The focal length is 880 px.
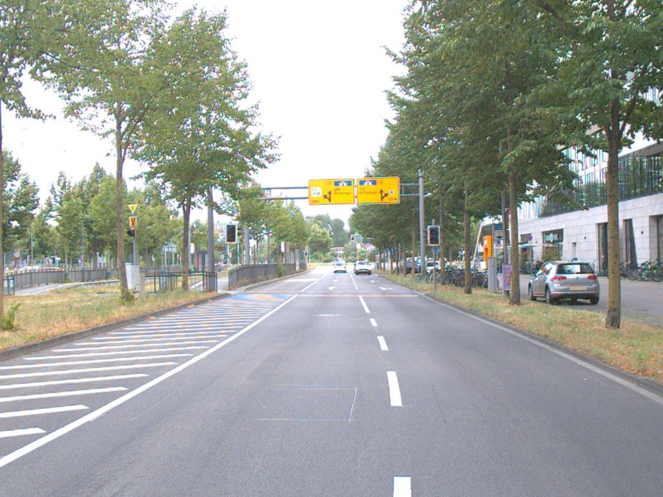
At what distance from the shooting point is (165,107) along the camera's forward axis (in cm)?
2487

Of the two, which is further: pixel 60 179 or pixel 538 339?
pixel 60 179

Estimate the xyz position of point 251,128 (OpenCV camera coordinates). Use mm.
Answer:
(-3390, -4860, 37539)

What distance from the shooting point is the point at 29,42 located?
608 inches

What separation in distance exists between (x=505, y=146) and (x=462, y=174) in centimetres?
384

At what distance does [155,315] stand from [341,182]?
126ft

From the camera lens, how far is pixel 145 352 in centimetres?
1494

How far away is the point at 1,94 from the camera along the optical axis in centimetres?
1602

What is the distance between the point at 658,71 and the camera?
15839 mm

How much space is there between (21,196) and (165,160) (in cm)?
4647

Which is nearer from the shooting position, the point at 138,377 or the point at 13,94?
the point at 138,377

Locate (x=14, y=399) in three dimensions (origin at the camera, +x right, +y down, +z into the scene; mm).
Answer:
(-3521, 1600, 9801)

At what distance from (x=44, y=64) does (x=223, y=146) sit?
17245 mm

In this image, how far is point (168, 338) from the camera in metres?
17.9

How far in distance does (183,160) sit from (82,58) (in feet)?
52.3

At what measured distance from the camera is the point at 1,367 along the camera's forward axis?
12.9m

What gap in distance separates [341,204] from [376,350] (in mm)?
46957

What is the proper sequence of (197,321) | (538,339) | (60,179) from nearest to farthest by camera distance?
(538,339) → (197,321) → (60,179)

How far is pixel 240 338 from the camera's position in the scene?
17781 millimetres

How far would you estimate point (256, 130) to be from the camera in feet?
124

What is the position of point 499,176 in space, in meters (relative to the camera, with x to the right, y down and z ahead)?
(5.72, -2.36, 29.75)

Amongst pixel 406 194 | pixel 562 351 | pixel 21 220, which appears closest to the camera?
pixel 562 351

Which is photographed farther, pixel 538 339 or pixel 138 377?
pixel 538 339
